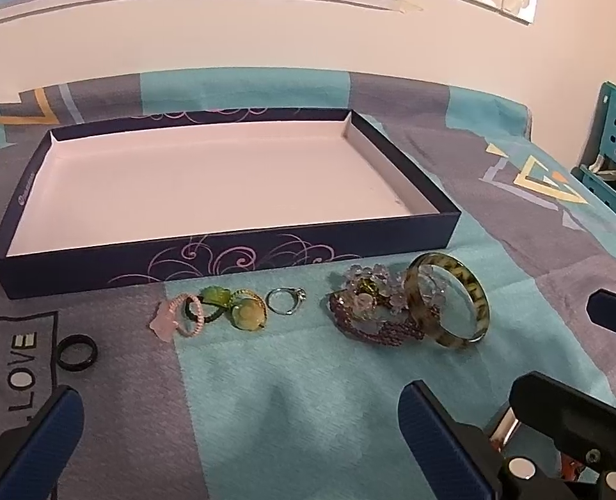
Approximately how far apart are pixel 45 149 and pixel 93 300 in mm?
177

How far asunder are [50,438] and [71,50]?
427 millimetres

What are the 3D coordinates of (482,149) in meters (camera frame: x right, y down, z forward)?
(0.226, -0.127, 0.456)

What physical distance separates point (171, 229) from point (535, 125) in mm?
722

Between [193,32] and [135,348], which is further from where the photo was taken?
[193,32]

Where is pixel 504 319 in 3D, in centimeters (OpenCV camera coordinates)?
(13.1, 4.3, 23.4)

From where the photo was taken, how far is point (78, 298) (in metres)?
0.192

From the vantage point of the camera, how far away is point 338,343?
20.1 centimetres

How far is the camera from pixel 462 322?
0.226 meters

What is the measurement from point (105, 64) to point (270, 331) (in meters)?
0.365

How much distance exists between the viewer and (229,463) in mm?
142

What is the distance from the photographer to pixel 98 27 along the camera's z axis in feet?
1.104

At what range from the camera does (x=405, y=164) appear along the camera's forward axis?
32.1cm

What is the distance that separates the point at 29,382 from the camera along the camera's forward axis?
146mm

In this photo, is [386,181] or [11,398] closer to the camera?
[11,398]

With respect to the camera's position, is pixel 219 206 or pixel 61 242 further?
pixel 219 206

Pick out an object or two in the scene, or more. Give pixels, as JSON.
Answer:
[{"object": "pink ring", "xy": [187, 307]}]

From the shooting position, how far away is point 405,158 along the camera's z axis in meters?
0.321
